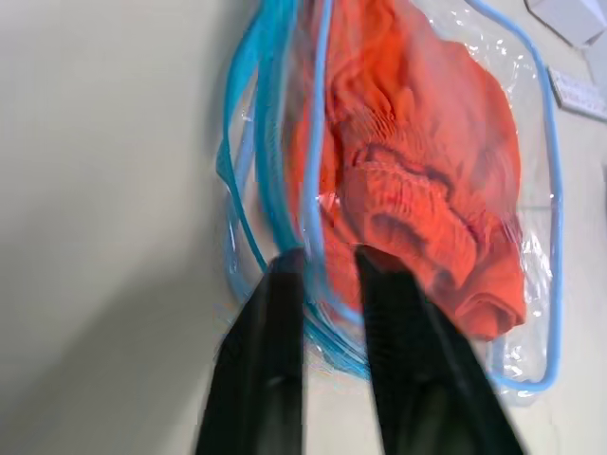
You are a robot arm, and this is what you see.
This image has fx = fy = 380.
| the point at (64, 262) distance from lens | 11 cm |
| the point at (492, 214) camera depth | 17 cm |
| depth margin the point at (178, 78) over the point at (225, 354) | 8 cm |
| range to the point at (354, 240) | 13 cm |
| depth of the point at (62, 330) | 10 cm |
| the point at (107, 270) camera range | 12 cm |
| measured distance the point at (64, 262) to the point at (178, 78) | 8 cm |
